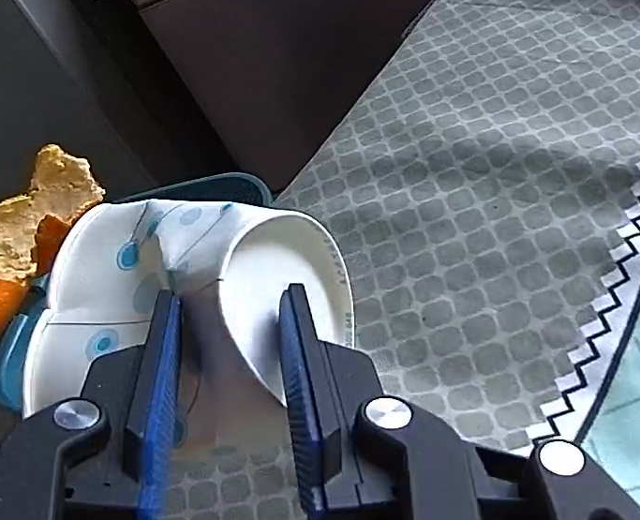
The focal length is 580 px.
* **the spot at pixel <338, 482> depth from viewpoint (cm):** 7.6
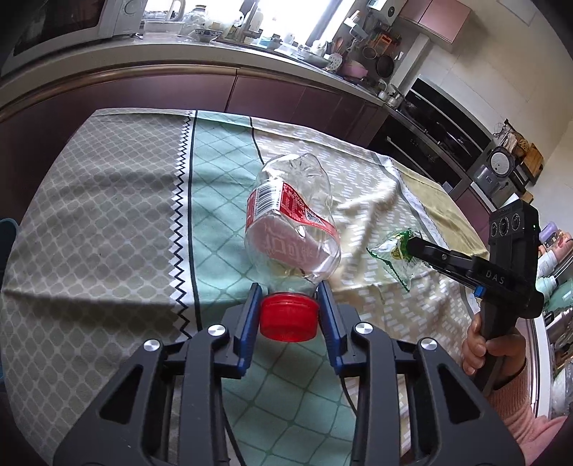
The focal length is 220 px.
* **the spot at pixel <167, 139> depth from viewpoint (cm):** 20.8
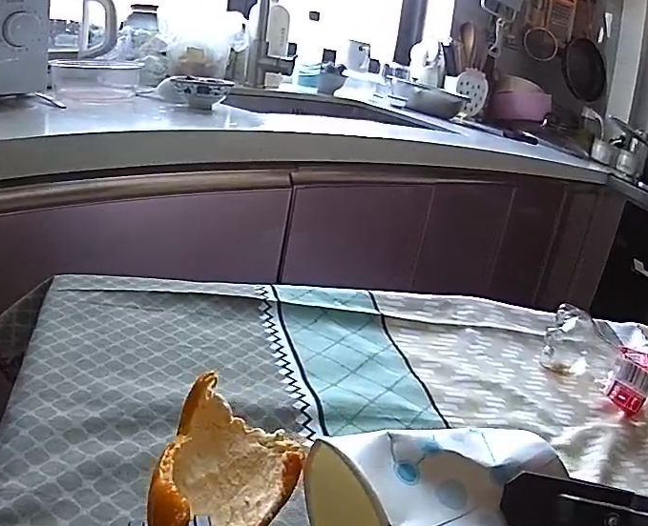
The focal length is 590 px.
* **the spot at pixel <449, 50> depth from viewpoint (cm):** 183.9
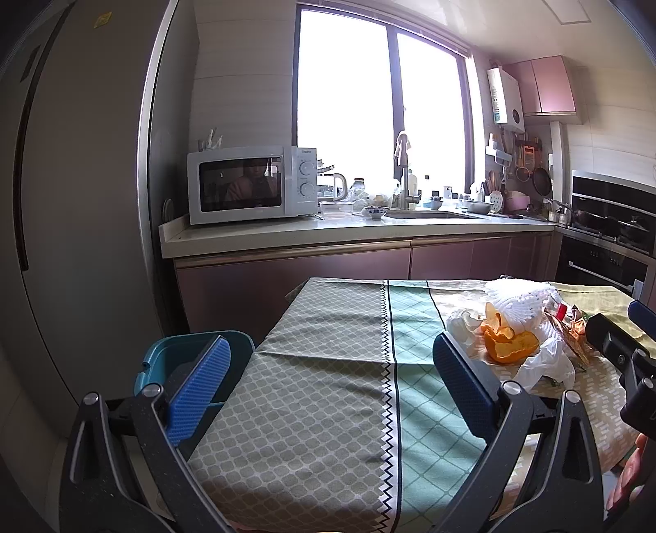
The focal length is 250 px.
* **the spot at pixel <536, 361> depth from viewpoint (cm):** 19.3
